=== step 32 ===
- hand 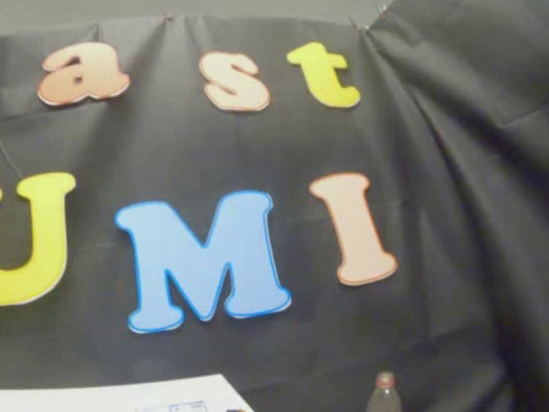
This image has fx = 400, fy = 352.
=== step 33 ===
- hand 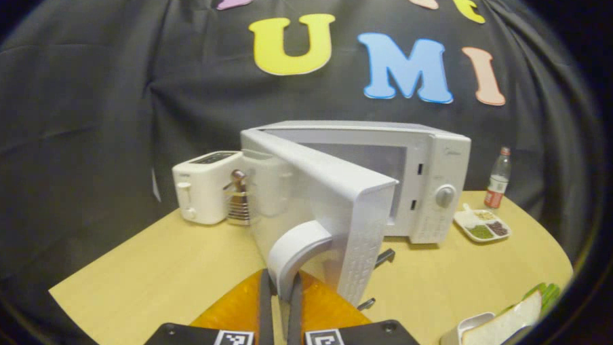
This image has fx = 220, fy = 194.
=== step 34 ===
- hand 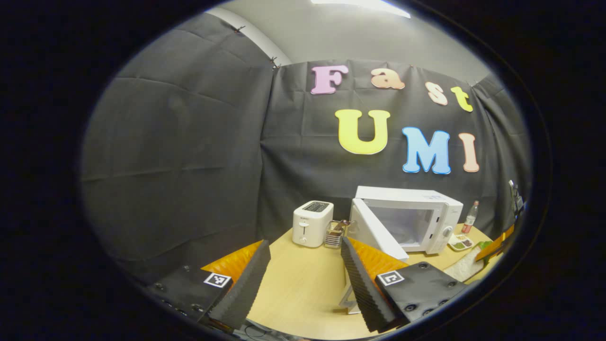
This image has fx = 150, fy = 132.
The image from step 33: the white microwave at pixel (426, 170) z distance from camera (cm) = 36.9
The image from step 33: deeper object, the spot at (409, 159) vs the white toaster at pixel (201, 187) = white toaster at pixel (201, 187)
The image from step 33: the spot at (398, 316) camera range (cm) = 23.6
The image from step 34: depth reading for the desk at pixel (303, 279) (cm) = 35.2
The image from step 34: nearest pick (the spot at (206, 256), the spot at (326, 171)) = spot at (206, 256)
